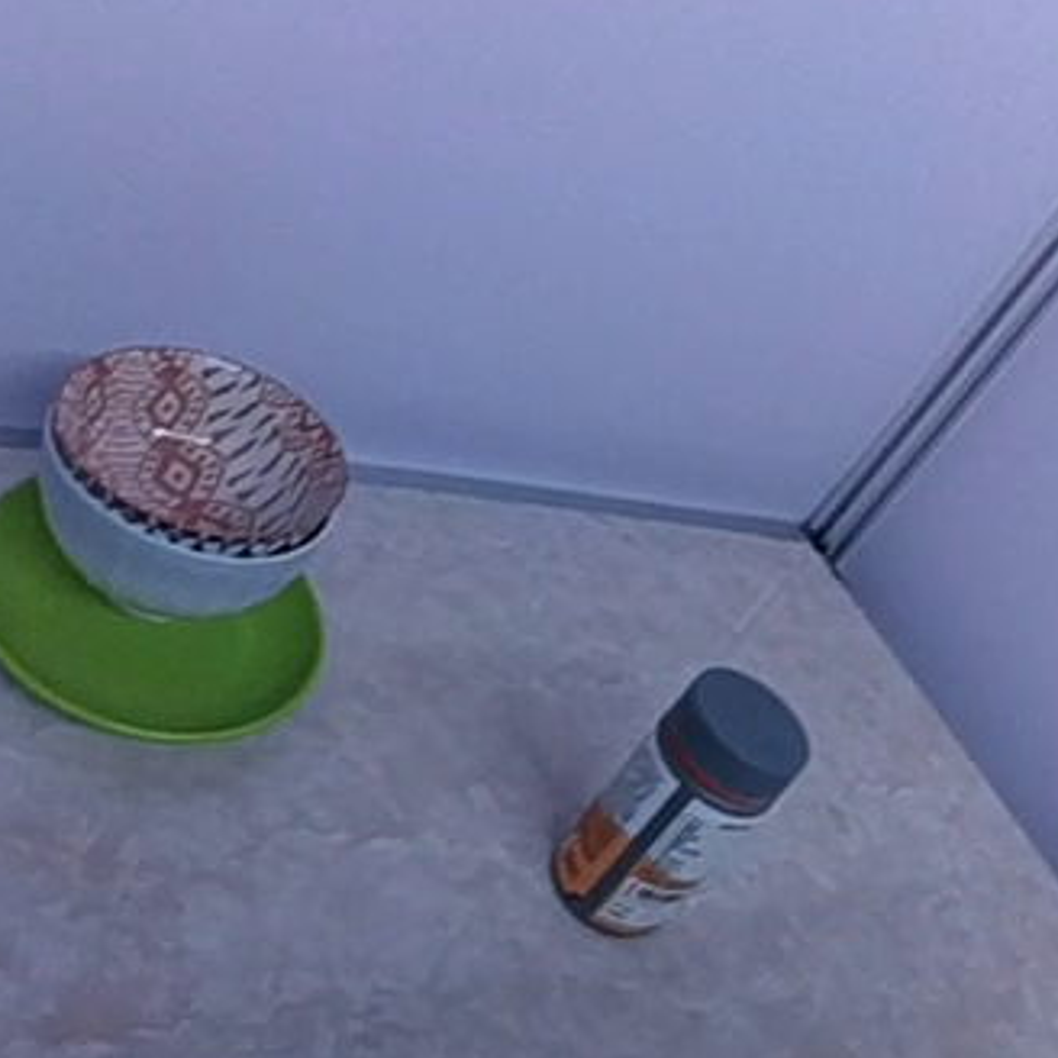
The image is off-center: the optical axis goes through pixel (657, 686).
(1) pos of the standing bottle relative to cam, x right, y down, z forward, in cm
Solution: (0.1, 5.3, 41.4)
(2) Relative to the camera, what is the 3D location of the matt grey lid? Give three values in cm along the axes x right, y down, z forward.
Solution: (2.8, 1.8, 40.0)
